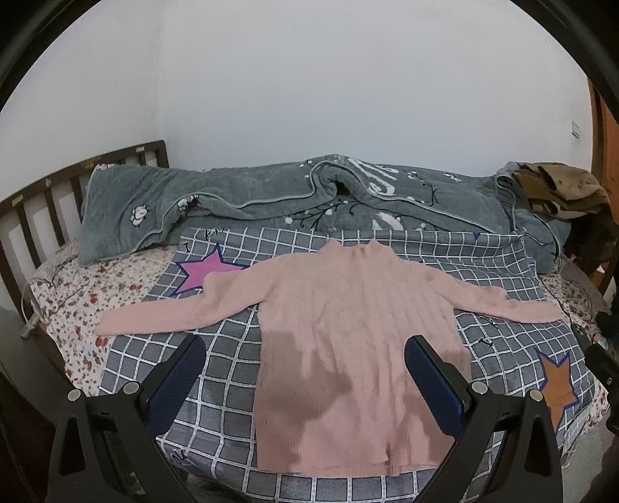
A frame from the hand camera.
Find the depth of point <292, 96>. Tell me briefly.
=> Point <292, 96> appears at a camera distance of 0.786 m.
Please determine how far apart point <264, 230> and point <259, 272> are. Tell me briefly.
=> A straight line from point <264, 230> to point <259, 272> would be 0.149 m long.
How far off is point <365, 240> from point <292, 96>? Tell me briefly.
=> The vector from point <292, 96> to point <365, 240> has a length of 0.687 m.
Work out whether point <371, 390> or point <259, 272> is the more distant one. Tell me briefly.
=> Looking at point <371, 390> and point <259, 272>, the one further back is point <259, 272>.
